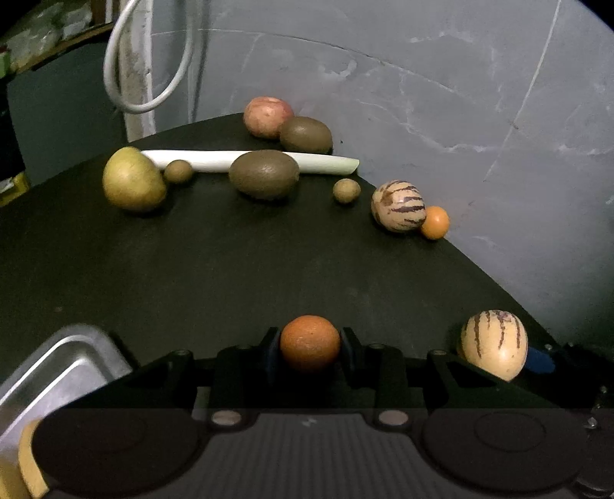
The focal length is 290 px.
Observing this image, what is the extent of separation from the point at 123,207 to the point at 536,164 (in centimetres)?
36.8

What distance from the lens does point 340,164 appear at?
30.3 centimetres

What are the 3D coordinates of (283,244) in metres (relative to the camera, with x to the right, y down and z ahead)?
(-0.024, -0.020, 0.234)

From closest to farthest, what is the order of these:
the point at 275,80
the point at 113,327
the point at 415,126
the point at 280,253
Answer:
the point at 113,327 < the point at 280,253 < the point at 415,126 < the point at 275,80

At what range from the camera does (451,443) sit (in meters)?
0.05

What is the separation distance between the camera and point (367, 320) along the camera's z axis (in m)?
0.20

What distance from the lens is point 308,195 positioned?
0.28 meters

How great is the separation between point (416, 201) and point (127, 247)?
25.3cm

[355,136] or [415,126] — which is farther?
[355,136]

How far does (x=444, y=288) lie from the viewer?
9.34 inches

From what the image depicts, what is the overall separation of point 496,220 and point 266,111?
294 millimetres

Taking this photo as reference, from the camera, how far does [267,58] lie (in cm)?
33.1

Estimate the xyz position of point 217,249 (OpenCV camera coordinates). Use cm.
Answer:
(-7.6, -1.6, 21.8)

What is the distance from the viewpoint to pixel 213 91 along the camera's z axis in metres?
0.46

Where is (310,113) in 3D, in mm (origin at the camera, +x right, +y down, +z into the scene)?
(-4, -205, 336)

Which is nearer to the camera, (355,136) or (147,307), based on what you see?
(147,307)

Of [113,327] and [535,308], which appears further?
[535,308]

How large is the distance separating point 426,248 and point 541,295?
14.2 centimetres

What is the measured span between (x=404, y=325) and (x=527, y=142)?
19.5cm

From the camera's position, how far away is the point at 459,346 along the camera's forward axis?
175 mm

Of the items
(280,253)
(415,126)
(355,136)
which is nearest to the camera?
(280,253)

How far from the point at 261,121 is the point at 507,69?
0.29 meters

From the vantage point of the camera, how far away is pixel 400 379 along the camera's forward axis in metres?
0.08
